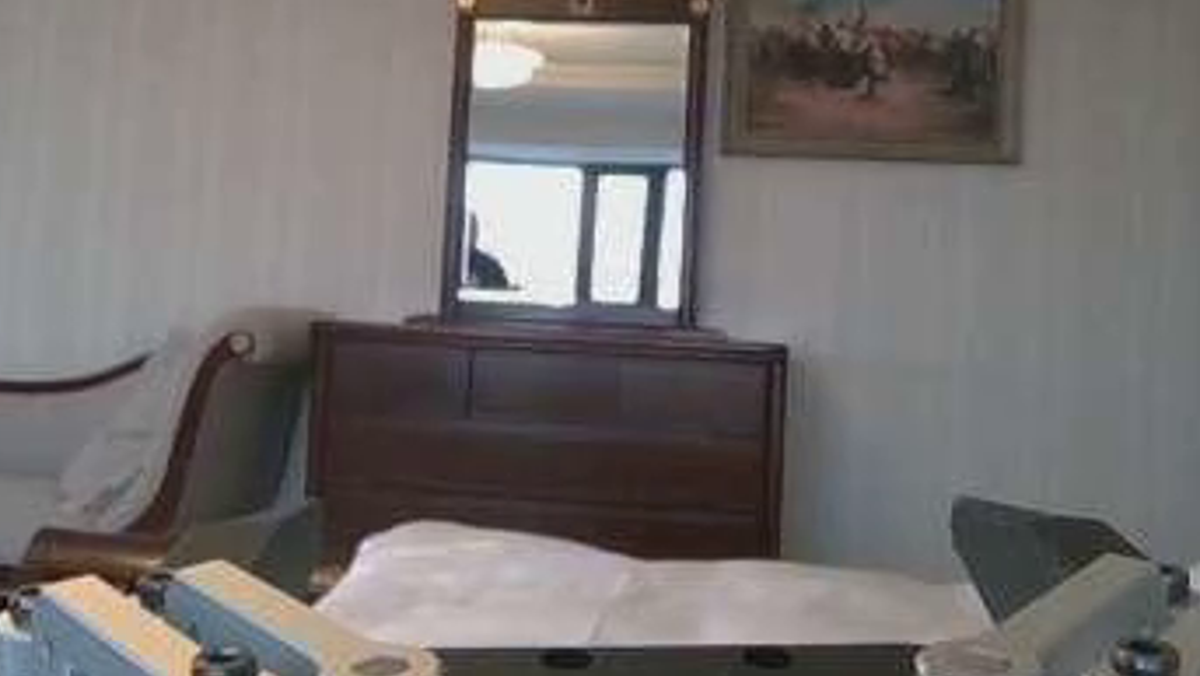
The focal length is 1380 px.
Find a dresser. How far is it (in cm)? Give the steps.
Pixel: (634, 439)
Opposite edges: (313, 441), (781, 441)
Span in the image = 781 - 313 = 468 px
True span: about 113.3 cm
Distance from the camera = focal length * true span / span in the image = 1380 * 113.3 / 468 = 334.1 cm
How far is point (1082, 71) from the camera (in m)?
3.688
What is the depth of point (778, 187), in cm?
375.4
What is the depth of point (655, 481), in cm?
326.5
